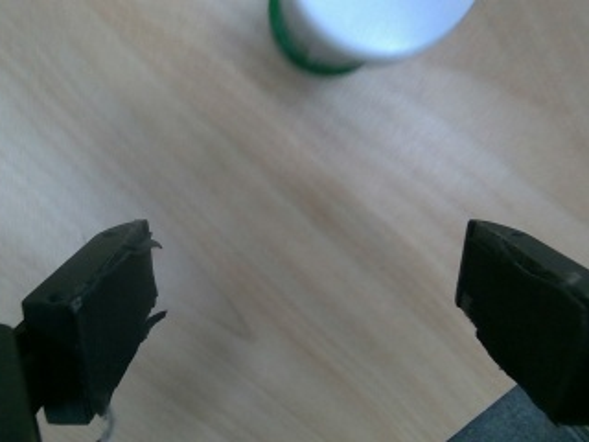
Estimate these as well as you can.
distance from camera to the container at pixel (363, 28)?
A) 4.0 centimetres B) 5.6 centimetres C) 11.0 centimetres D) 7.8 centimetres

D) 7.8 centimetres

What's the distance from my viewpoint to point (267, 161)?
A) 24.7 centimetres B) 13.5 centimetres

B) 13.5 centimetres

depth of point (8, 279)
A) 39.2 centimetres B) 23.0 centimetres C) 13.5 centimetres D) 7.9 centimetres

C) 13.5 centimetres

What is the range offset of point (416, 288) behind point (315, 24)?
A) 7.8 centimetres B) 11.6 centimetres C) 17.5 centimetres D) 26.2 centimetres

A) 7.8 centimetres

What's the 3D distance point (267, 161) to the container at pixel (363, 28)?
A) 12.7 centimetres B) 25.3 centimetres C) 3.2 centimetres D) 6.4 centimetres

D) 6.4 centimetres

i need the depth for point (56, 232)
A) 9.2 centimetres B) 13.3 centimetres

B) 13.3 centimetres

What's the camera depth reading for point (57, 203)?
A) 43.5 centimetres B) 13.0 centimetres C) 23.8 centimetres

B) 13.0 centimetres

Range to point (363, 69)?
A) 40.8 centimetres B) 23.2 centimetres C) 13.1 centimetres D) 7.5 centimetres

C) 13.1 centimetres

